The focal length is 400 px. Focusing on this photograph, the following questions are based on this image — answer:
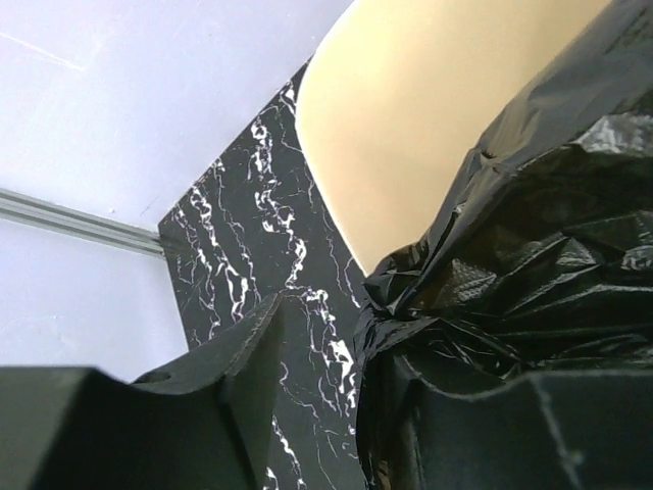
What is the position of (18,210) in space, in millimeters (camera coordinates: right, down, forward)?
(-446, -55, 568)

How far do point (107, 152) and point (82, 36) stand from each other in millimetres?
170

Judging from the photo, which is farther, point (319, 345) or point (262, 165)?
point (262, 165)

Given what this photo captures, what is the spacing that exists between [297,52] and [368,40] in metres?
0.447

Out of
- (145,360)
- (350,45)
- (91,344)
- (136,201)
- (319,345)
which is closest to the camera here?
(350,45)

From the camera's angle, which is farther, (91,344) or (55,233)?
(55,233)

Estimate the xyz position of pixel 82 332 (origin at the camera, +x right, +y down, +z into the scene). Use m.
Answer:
(-0.338, 0.115, 0.541)

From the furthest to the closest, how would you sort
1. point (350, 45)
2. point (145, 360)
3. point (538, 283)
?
point (145, 360) > point (350, 45) > point (538, 283)

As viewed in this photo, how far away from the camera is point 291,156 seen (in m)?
0.577

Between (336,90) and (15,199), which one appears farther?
(15,199)

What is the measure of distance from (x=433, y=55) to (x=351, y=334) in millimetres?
309

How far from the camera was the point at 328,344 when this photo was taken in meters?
0.464

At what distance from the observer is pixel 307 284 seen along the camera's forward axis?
1.652 feet

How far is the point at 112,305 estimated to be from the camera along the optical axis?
605mm

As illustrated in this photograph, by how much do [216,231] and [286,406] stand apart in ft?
0.975

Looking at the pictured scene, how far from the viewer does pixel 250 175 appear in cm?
62.1

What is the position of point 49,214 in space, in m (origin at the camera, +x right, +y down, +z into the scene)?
(-0.427, -0.052, 0.603)

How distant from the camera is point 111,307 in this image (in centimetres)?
60.1

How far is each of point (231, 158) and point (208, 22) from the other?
20.6 centimetres

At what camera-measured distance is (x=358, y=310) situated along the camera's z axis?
1.481 ft

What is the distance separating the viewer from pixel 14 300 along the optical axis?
49.9 centimetres

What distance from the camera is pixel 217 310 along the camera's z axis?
0.588 metres

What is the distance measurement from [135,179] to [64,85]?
0.177m
